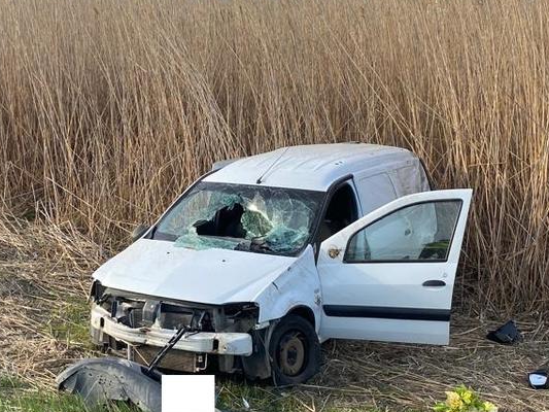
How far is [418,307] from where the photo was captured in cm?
515

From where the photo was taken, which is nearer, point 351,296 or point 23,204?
point 351,296

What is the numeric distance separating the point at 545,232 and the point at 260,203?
2.26m

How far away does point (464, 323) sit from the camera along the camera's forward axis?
637 centimetres

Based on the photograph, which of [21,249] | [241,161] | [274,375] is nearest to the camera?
[274,375]

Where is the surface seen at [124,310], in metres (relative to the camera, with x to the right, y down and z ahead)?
(-0.83, 0.57, 4.82)

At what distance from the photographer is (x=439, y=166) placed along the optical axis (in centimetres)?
721

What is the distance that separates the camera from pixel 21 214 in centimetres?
809

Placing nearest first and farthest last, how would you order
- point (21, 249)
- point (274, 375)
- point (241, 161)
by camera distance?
point (274, 375), point (241, 161), point (21, 249)

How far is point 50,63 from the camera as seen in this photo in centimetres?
809

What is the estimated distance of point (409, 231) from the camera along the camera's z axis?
537 centimetres

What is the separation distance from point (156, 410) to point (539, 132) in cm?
378

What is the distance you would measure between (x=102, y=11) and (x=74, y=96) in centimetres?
86

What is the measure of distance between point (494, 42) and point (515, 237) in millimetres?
1458

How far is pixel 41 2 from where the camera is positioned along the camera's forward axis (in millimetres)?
8415

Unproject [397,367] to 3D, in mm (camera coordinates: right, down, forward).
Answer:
(737, 980, 5458)

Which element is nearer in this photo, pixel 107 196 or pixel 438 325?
pixel 438 325

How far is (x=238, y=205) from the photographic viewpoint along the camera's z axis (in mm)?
5546

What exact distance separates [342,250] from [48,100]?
12.5 ft

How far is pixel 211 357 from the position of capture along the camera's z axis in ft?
15.3

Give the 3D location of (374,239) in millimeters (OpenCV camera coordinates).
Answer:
(585, 201, 5349)

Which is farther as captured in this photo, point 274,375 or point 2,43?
point 2,43

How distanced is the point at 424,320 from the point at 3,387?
7.77ft
